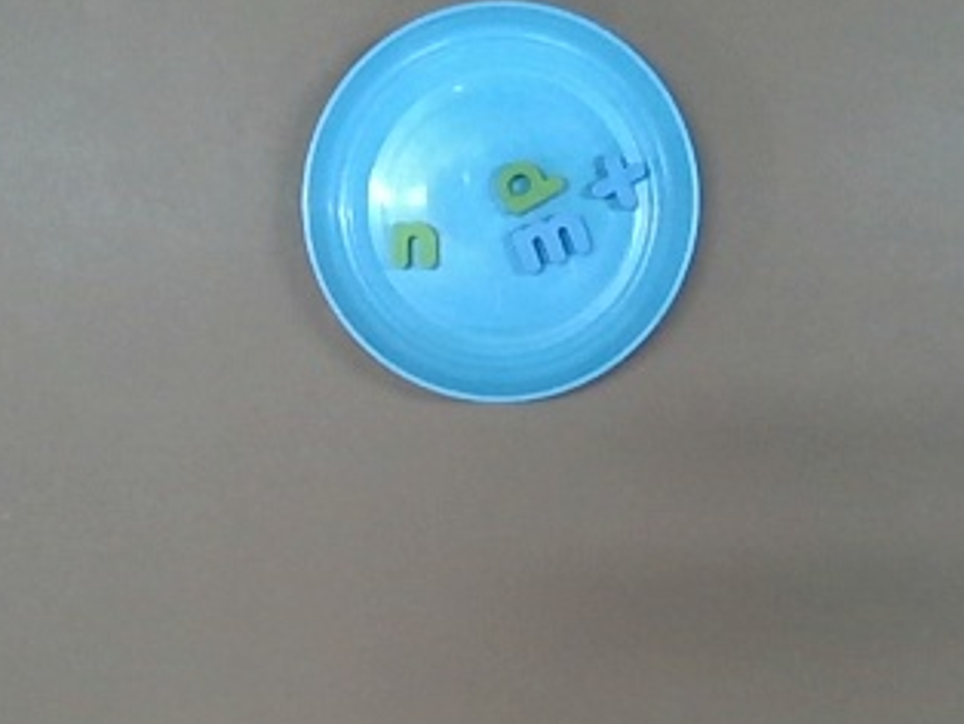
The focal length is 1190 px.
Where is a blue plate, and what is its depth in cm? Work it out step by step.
Location: (501, 161)
Opposite edges: (501, 1), (501, 400)
Apparent size = 400 - 1 = 399 px
Real size ≈ 19.7 cm
Depth = focal length · real size / apparent size = 1190 · 19.7 / 399 = 58.8 cm
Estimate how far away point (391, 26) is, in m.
0.605
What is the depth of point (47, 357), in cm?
62.7
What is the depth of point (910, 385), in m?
0.632
